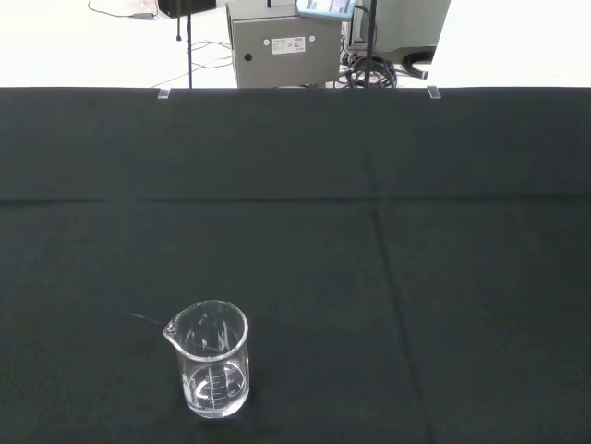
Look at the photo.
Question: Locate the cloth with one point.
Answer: <416, 277>

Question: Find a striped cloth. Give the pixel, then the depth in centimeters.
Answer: not in frame

